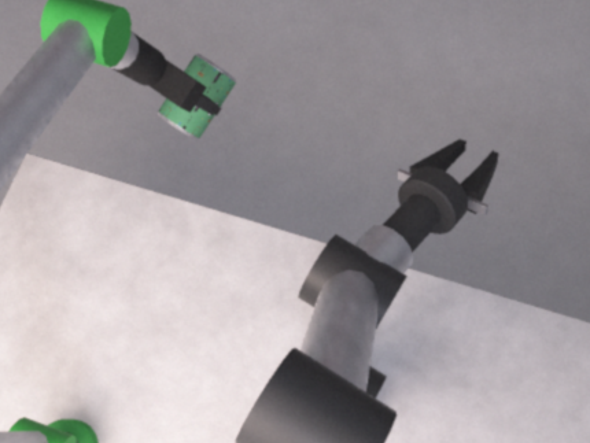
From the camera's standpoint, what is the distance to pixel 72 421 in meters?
0.943

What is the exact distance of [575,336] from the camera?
3.277 feet

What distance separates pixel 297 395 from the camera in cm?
45.7

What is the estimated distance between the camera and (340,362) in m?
0.517

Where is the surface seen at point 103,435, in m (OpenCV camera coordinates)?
(-0.274, 0.306, 0.969)

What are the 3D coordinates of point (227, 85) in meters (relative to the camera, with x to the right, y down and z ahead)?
(-0.101, -0.202, 0.989)

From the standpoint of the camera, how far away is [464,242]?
1743mm

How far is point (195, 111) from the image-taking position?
981mm

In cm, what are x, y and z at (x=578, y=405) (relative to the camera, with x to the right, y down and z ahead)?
(40.8, 26.4, 96.9)

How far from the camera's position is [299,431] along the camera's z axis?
449mm

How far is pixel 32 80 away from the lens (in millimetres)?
612

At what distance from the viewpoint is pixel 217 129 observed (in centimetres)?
185.6
